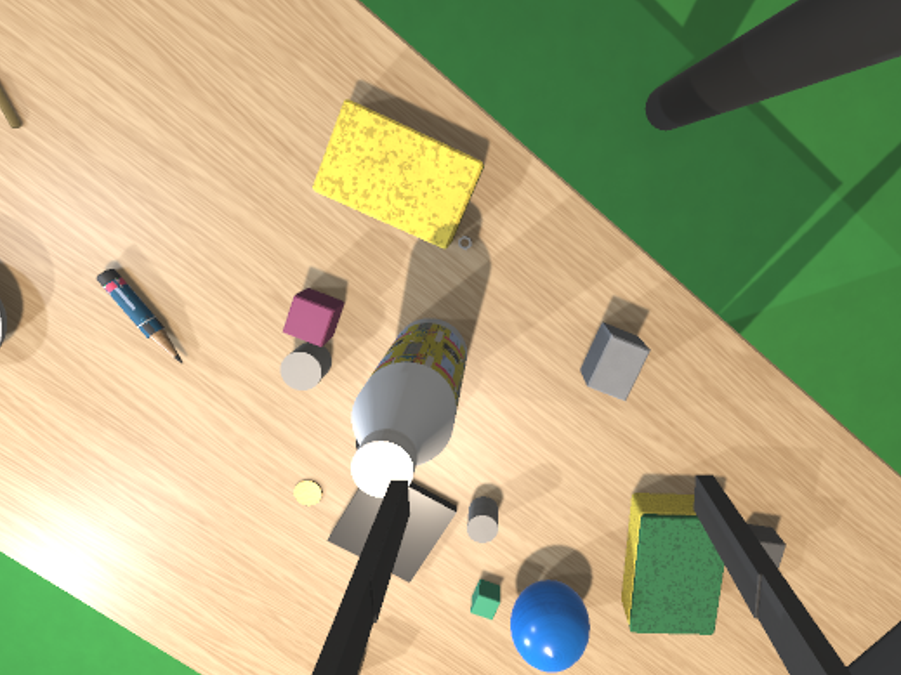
Prompt: Does the extended centerline of the gripper come within 0.04 meters of the block seen at (x=613, y=361)?
Response: No

Prompt: Which direction and how far sideways to align the fingertips with the cube seen at (x=313, y=316)?
Response: 0.157 meters to the left

Prompt: Which of the sponge seen at (x=396, y=174) and the ball seen at (x=549, y=625) sits nearer to my fingertips?
Response: The sponge

Prompt: The distance from the gripper fingertips to the bottle seen at (x=408, y=405) is what?
Response: 0.140 meters

Prompt: fingertips to pixel (x=846, y=455) under 0.2 meters?
Response: No

